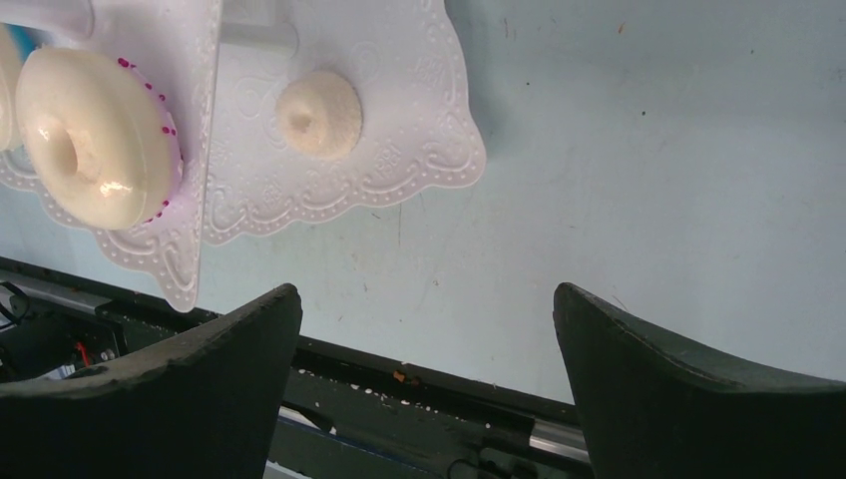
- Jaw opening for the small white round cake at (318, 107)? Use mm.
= 54
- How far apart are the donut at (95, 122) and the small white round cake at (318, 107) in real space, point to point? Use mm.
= 133
